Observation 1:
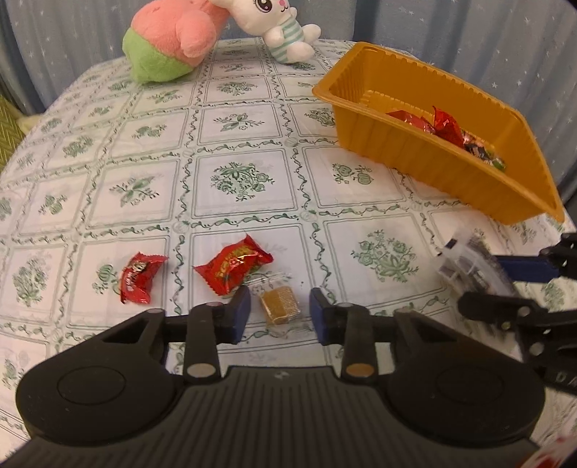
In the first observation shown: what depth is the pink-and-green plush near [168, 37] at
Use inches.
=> It's about 9.9 inches away.
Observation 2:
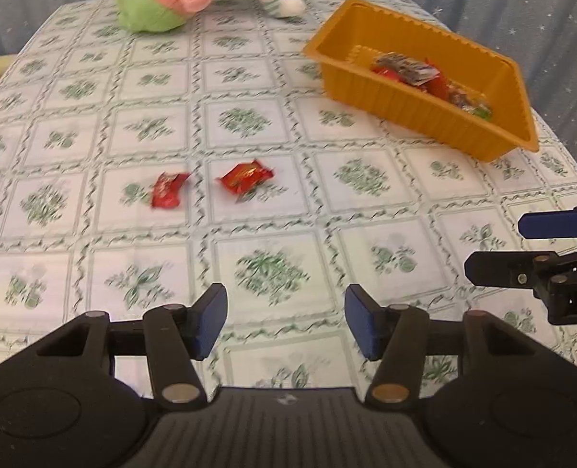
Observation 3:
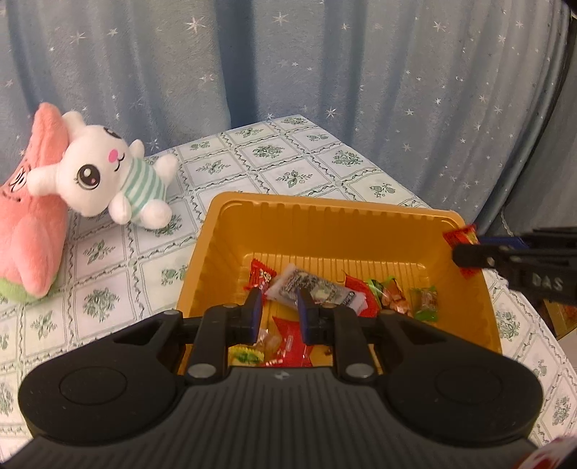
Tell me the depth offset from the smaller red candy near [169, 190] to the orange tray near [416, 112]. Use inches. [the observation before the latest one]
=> The gap is 2.6 inches.
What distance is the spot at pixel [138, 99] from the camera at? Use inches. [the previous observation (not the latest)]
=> The spot at pixel [138, 99] sits about 13.9 inches away.
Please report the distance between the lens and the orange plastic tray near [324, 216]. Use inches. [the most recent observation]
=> Its depth is about 10.3 inches.
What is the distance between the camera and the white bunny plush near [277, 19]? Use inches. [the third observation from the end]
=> Depth: 12.2 inches.
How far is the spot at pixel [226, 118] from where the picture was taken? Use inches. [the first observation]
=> I'd estimate 10.8 inches.
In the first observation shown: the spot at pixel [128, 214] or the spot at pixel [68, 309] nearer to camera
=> the spot at pixel [68, 309]
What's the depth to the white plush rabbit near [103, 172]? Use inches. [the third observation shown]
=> Estimated at 9.7 inches.
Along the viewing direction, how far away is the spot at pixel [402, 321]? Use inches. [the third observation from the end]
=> The camera is 3.3 inches from the spot at pixel [402, 321].
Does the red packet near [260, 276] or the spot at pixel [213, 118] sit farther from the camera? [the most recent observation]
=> It's the spot at pixel [213, 118].
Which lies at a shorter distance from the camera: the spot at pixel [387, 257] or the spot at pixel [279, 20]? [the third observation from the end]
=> The spot at pixel [387, 257].
